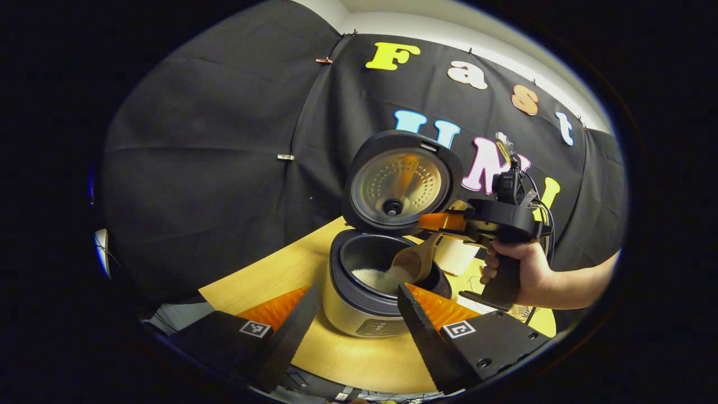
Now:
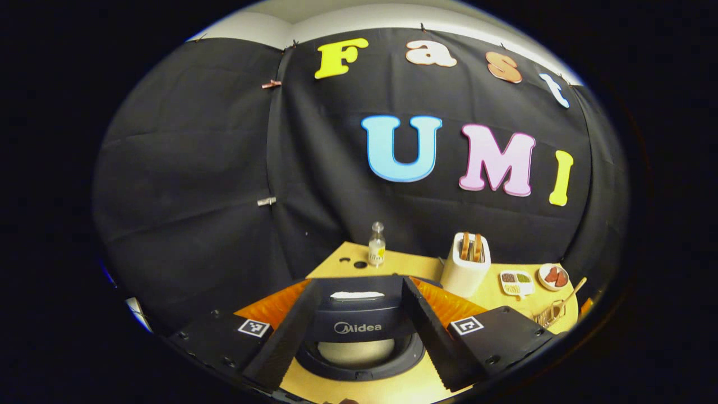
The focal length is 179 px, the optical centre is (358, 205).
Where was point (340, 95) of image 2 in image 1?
[383, 86]
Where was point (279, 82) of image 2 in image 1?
[330, 61]
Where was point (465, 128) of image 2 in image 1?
[477, 139]
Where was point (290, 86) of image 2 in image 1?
[339, 66]
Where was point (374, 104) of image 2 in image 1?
[410, 101]
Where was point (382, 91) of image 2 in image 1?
[419, 93]
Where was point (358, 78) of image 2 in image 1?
[402, 77]
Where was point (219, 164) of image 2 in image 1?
[258, 110]
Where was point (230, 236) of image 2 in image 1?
[240, 180]
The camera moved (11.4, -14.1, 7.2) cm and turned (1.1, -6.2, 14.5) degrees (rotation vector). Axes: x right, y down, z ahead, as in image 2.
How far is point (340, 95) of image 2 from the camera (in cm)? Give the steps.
In image 1: (383, 86)
Lens distortion: too large to triangulate
Estimated depth ≈ 67.0 cm
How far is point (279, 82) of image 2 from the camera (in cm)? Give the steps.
In image 1: (330, 61)
Lens distortion: too large to triangulate
Estimated depth ≈ 70.0 cm
